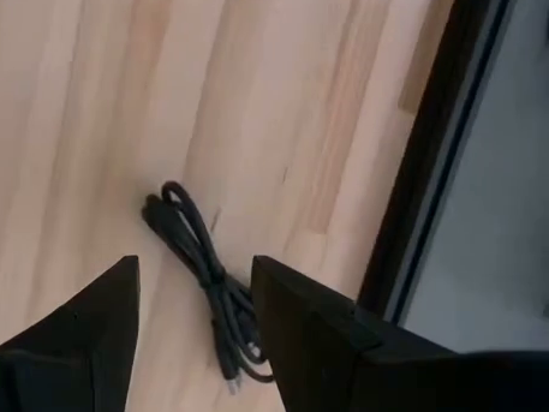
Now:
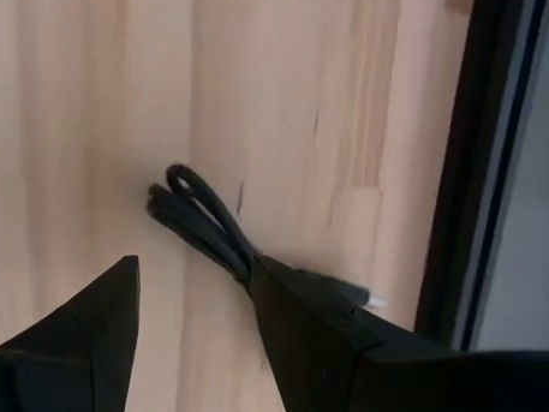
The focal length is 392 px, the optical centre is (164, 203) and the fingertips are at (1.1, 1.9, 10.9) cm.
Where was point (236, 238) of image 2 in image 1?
[207, 250]
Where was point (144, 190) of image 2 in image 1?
[142, 197]
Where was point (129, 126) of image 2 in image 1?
[141, 141]
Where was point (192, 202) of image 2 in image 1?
[178, 214]
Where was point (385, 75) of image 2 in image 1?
[346, 144]
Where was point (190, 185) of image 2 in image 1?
[179, 200]
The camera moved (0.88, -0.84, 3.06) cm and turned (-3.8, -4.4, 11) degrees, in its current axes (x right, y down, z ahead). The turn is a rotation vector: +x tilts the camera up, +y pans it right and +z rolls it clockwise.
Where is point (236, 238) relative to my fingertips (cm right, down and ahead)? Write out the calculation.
In image 1: (207, 250)
Lens distortion: small
With the camera's turn undone = (207, 250) rotated by (3.8, 4.4, -11) degrees = (243, 212)
Disparity in y = 212 - 238 = -26 px
Pixels from centre = 212 - 203 = 9 px
Depth = (focal length * move down - pixels from centre * move ahead) / disparity = (392 * (-0.84) - 9 * 3.06) / (-26) = (-329.28 - 27.54) / (-26) = -356.82 / (-26) = 13.7 cm
Right of the camera = (x - centre x) * depth / focal length = (236 - 164) * 13.7 / 392 = 2.5 cm
Down from the camera = (y - centre y) * depth / focal length = (238 - 203) * 13.7 / 392 = 1.2 cm
From the fingertips = (right, down, depth) - fingertips = (2.5, 1.2, 13.7) - (1.1, 1.9, 10.9) = (1.4, -0.7, 2.8) cm
Is that point where the fingertips would close? no
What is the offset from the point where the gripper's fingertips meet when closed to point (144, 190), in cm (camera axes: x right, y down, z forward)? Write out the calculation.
In image 1: (142, 197)
Lens distortion: small
With the camera's turn undone = (142, 197) rotated by (3.8, 4.4, -11) degrees = (169, 173)
Disparity in x = 169 - 144 = 25 px
Pixels from centre = 169 - 164 = 5 px
Depth = (focal length * move right - pixels from centre * move ahead) / disparity = (392 * 0.88 - 5 * 3.06) / 25 = (344.96 - 15.3) / 25 = 329.66 / 25 = 13.2 cm
Right of the camera = (x - centre x) * depth / focal length = (144 - 164) * 13.2 / 392 = -0.7 cm
Down from the camera = (y - centre y) * depth / focal length = (190 - 203) * 13.2 / 392 = -0.4 cm
From the fingertips = (right, down, depth) - fingertips = (-0.7, -0.4, 13.2) - (1.1, 1.9, 10.9) = (-1.8, -2.3, 2.3) cm
Is that point where the fingertips would close? no
